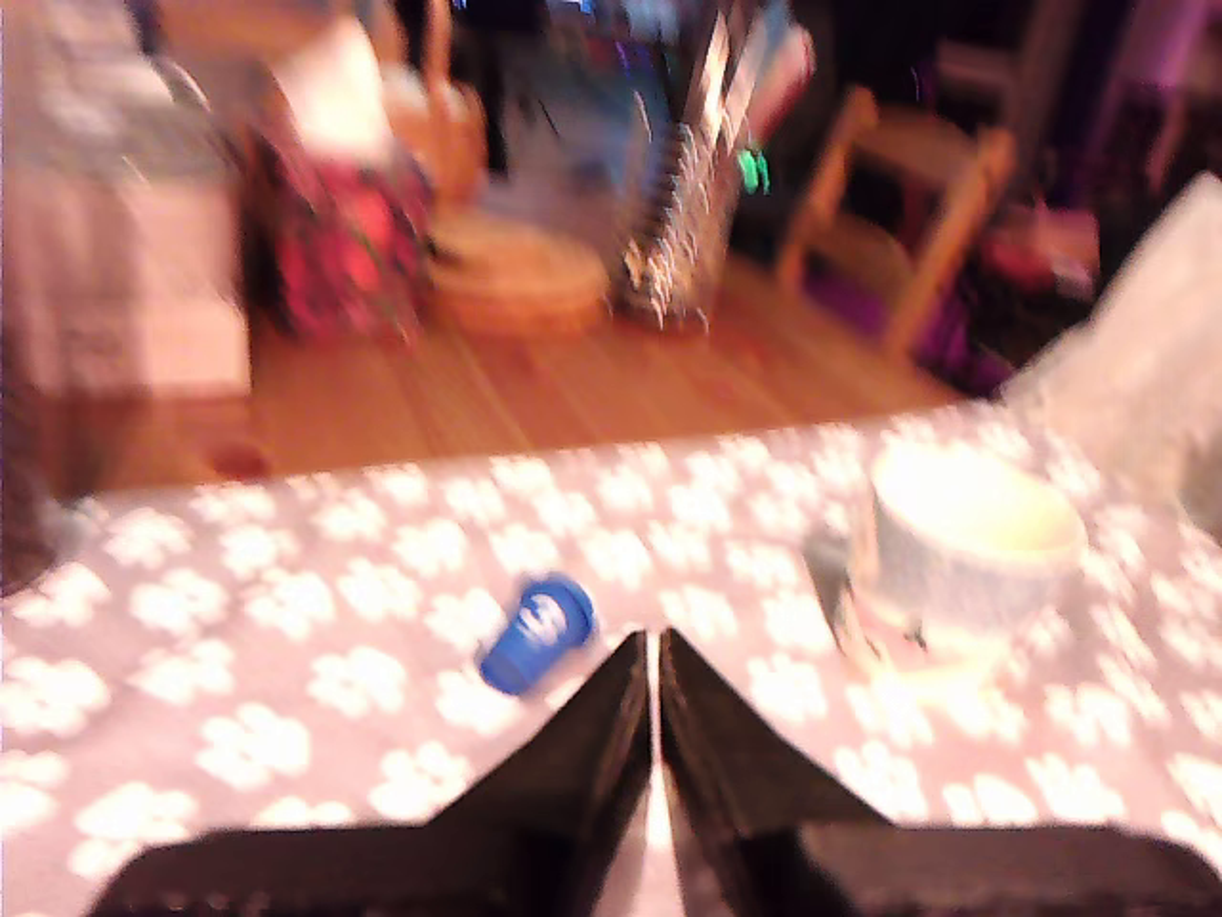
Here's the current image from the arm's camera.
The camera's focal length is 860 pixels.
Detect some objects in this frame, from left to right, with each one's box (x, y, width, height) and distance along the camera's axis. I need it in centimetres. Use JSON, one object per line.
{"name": "red patterned tissue box", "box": [256, 138, 177, 202], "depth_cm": 56.4}
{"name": "round wooden box", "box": [430, 212, 179, 124], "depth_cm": 65.9}
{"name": "small blue cup", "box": [479, 575, 117, 120], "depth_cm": 32.4}
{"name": "wire mesh pen holder", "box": [617, 124, 124, 207], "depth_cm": 68.8}
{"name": "wooden chair", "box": [777, 88, 237, 269], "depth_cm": 84.1}
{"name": "white mug", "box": [832, 443, 254, 233], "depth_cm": 31.4}

